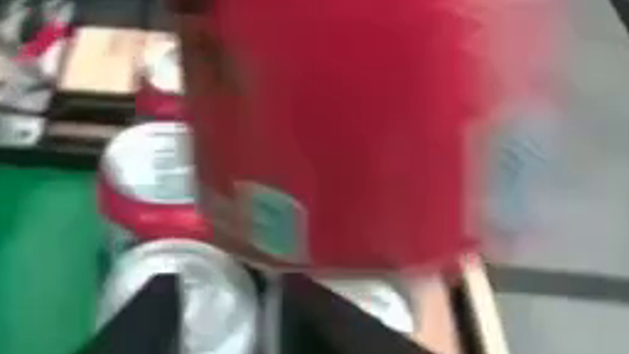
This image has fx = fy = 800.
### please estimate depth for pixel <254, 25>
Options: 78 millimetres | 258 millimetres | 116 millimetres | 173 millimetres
116 millimetres

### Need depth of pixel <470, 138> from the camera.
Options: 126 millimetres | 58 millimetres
126 millimetres

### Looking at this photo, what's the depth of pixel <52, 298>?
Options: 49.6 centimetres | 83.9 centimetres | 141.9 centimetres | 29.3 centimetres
49.6 centimetres

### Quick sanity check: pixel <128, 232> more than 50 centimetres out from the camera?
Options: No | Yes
No

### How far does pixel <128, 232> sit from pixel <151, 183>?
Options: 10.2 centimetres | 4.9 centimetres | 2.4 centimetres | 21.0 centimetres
2.4 centimetres

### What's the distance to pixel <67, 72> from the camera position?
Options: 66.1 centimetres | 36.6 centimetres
66.1 centimetres

